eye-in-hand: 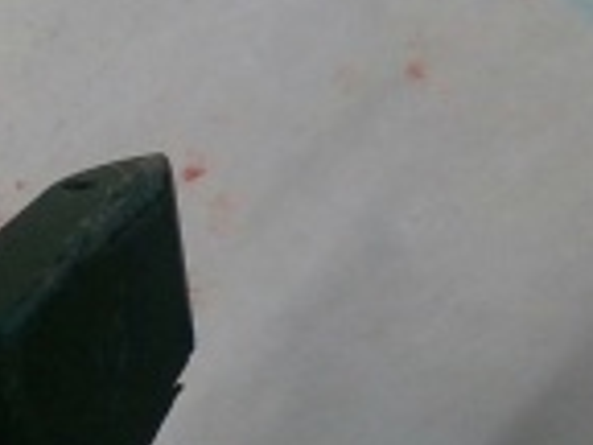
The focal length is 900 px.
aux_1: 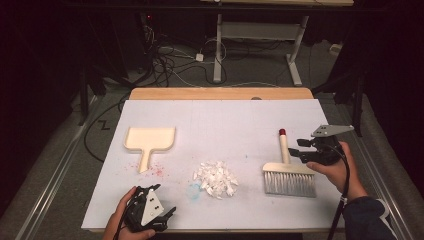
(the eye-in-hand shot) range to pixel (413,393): 13.0 centimeters
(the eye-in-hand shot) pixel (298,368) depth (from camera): 14.2 centimeters
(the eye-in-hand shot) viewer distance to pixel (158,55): 19.6 centimeters
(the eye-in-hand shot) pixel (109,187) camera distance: 10.2 centimeters
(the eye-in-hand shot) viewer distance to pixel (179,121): 18.3 centimeters
